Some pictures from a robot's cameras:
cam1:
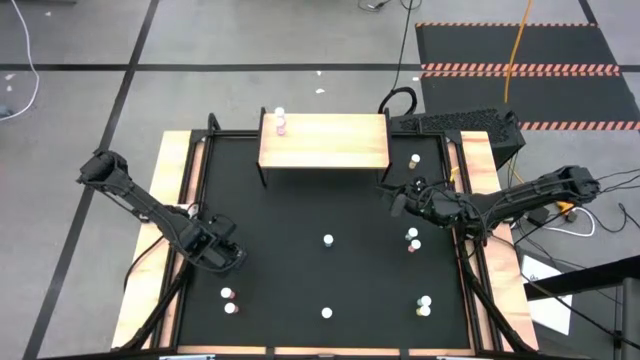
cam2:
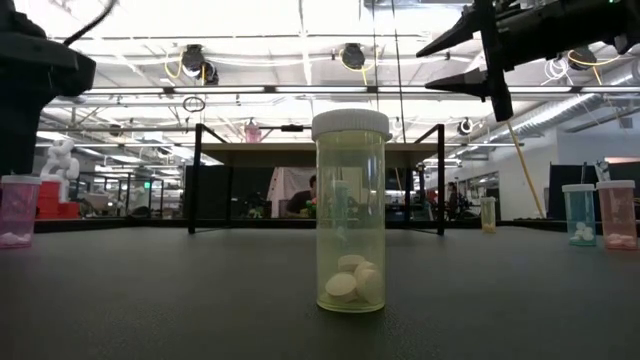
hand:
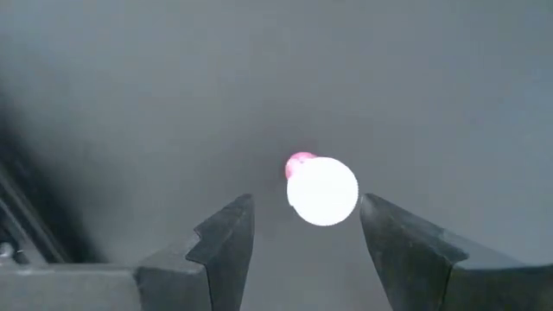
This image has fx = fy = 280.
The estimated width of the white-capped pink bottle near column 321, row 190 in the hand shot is 2.5cm.
